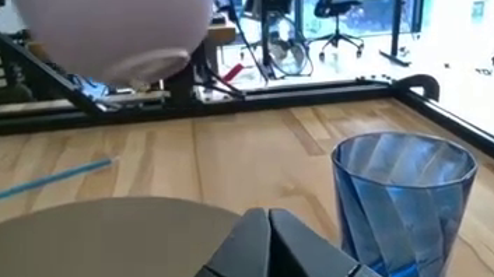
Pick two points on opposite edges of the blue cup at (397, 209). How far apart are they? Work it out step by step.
Actual size ≈ 7.3 cm
Endpoints: (336, 191), (458, 228)
Size in the image = sqrt((458 - 336)^2 + (228 - 191)^2) = 127 px
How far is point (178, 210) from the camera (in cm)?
47.4
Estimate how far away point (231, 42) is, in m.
1.707
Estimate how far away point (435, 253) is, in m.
0.269
